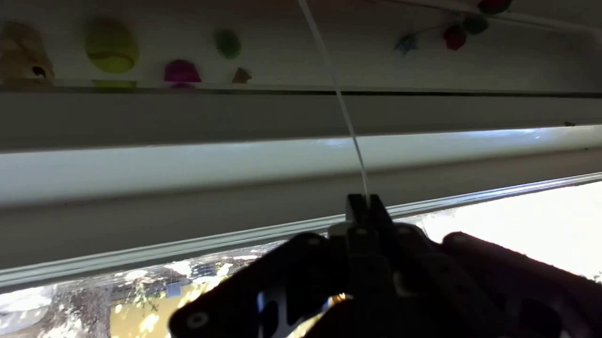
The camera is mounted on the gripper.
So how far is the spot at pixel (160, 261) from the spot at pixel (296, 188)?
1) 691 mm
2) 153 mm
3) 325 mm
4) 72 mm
2
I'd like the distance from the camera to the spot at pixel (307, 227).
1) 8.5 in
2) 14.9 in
2
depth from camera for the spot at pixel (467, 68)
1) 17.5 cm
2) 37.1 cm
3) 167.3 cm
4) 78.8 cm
4
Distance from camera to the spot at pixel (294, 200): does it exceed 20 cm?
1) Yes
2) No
1
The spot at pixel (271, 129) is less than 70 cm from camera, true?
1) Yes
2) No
1
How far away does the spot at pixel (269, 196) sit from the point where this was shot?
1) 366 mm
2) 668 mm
1
